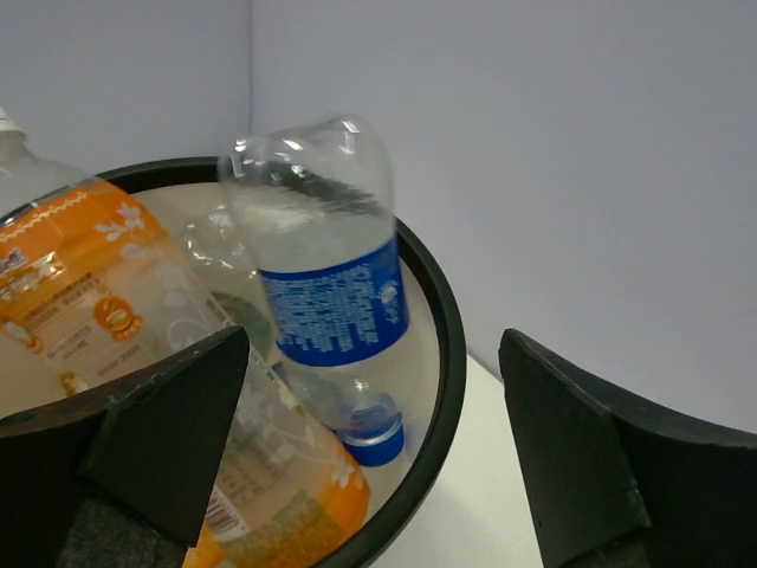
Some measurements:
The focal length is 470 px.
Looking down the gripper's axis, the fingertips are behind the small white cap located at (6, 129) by 5.5 centimeters.
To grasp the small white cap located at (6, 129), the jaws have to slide left.
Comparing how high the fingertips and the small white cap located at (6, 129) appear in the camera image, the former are lower.
